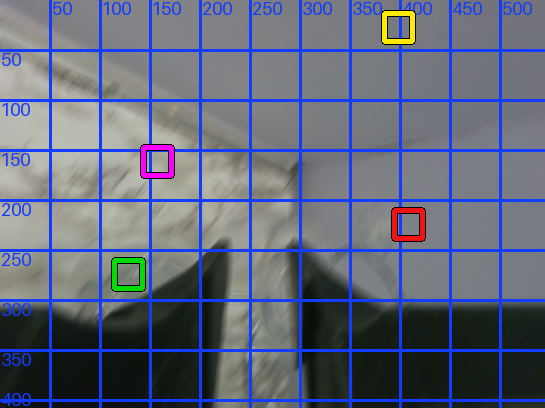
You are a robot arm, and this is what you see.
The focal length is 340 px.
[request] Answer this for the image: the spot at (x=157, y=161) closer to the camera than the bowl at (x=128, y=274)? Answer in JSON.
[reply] {"answer": false}
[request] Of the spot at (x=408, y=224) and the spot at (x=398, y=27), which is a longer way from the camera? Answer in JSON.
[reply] {"answer": "spot at (x=408, y=224)"}
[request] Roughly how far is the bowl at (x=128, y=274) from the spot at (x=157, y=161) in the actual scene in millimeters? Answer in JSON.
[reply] {"answer_mm": 134}
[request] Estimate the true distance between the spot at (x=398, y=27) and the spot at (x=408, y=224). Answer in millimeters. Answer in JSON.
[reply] {"answer_mm": 307}
